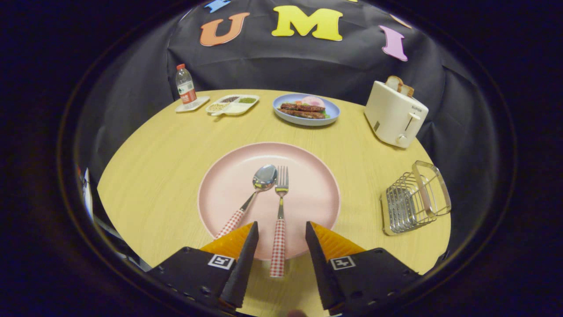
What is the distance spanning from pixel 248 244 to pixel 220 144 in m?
0.250

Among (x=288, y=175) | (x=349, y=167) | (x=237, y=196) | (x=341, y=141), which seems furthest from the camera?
(x=341, y=141)

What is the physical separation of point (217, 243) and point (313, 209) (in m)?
0.137

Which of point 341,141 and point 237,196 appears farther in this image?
point 341,141

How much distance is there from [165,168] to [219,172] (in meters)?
0.150

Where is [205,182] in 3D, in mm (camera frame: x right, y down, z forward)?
(-122, 36, 189)

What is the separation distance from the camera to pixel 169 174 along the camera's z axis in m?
0.213

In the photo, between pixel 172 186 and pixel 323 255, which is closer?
pixel 323 255

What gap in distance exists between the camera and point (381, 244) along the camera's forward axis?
0.138 meters

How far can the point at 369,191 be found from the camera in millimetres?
215

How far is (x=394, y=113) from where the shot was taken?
250 mm

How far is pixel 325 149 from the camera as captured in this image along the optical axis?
0.292m

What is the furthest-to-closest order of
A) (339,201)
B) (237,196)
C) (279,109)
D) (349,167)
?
(279,109)
(349,167)
(237,196)
(339,201)

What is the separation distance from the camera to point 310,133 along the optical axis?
13.10 inches

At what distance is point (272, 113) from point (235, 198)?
1.022ft

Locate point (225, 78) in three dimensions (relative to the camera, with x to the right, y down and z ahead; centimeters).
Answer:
(-33.0, -52.4, 60.0)

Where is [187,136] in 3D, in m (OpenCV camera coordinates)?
(-0.259, -0.076, 0.303)

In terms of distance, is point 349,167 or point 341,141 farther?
point 341,141

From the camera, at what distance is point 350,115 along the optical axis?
439mm

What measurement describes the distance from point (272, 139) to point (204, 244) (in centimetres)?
26.4

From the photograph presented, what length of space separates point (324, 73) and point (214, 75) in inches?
23.52

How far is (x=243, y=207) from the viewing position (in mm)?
176

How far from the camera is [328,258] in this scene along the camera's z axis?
7.1 centimetres
